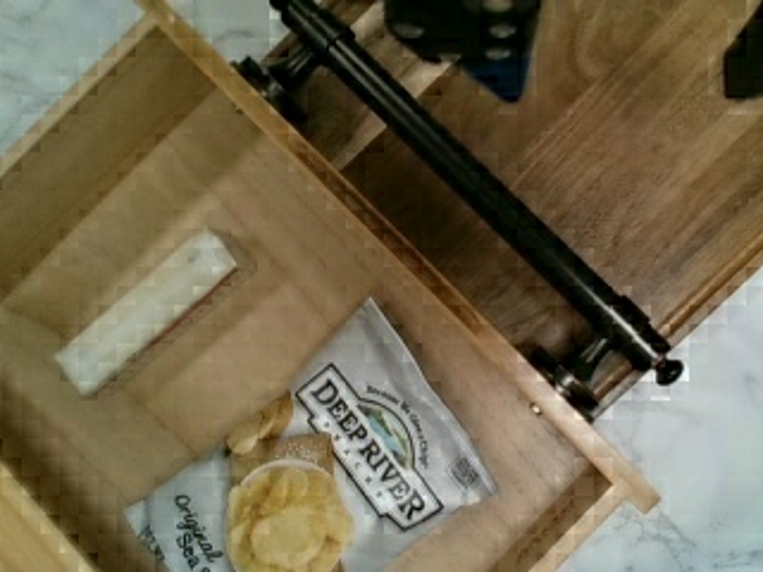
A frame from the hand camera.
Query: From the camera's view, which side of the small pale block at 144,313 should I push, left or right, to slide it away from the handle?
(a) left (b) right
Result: (b) right
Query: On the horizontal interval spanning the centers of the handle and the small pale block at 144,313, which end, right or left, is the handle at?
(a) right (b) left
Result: (a) right
